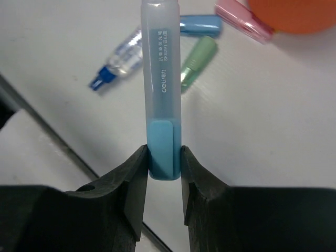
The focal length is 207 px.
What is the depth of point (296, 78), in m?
0.27
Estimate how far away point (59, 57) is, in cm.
32.4
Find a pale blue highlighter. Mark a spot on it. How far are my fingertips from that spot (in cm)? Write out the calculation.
Where the fingertips would meet: pixel (164, 150), depth ~ 14.9 cm
Pale blue highlighter: pixel (162, 94), depth ~ 12.7 cm
Ahead = object depth - fingertip depth = 12.7 - 14.9 = -2.2 cm
Right of the fingertips ~ 0.0 cm
Down from the fingertips ~ -3.7 cm
Total distance = sqrt(ahead**2 + right**2 + down**2) = sqrt((-2.2)**2 + 0.0**2 + (-3.7)**2) = 4.3 cm
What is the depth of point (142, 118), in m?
0.30
